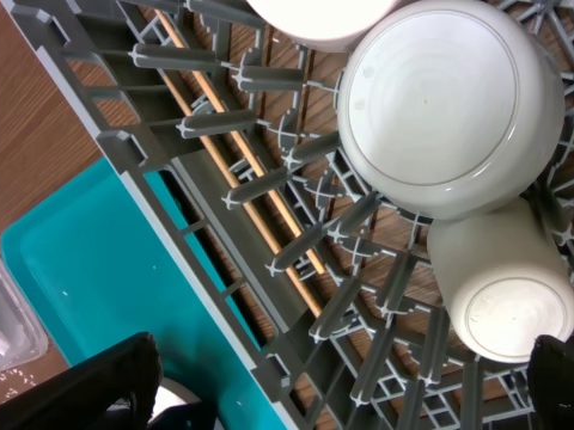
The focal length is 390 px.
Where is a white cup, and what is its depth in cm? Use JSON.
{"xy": [507, 299], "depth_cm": 17.4}
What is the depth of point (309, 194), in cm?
31.5
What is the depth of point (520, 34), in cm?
16.1
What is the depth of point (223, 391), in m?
0.43
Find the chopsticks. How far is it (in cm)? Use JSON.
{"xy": [248, 153], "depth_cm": 29.8}
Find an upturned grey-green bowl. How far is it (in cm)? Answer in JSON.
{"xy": [447, 103], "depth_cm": 17.1}
